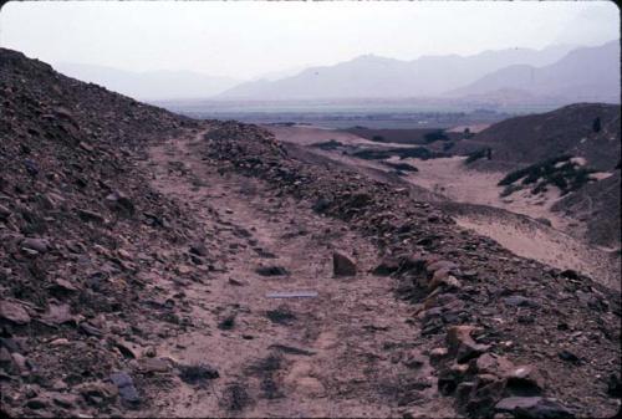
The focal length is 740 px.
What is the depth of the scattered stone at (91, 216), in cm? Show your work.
Edge pixels: (78, 213), (104, 218)
True size ≈ 35.6 cm
Size in pixels = √((104 - 78)² + (218 - 213)²) = 26 px
Distance = focal length · true size / size in pixels = 740 · 35.6 / 26 = 1013.2 cm
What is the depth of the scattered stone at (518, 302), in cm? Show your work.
Edge pixels: (504, 301), (536, 302)
True size ≈ 34.0 cm
Size in pixels = √((536 - 504)² + (302 - 301)²) = 32 px
Distance = focal length · true size / size in pixels = 740 · 34.0 / 32 = 786.2 cm
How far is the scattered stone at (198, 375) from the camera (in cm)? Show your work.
Edge pixels: (178, 375), (219, 374)
True size ≈ 37.4 cm
Size in pixels = √((219 - 178)² + (375 - 374)²) = 41 px
Distance = focal length · true size / size in pixels = 740 · 37.4 / 41 = 675.0 cm
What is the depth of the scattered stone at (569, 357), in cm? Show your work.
Edge pixels: (558, 352), (581, 360)
True size ≈ 20.8 cm
Size in pixels = √((581 - 558)² + (360 - 352)²) = 24 px
Distance = focal length · true size / size in pixels = 740 · 20.8 / 24 = 641.3 cm
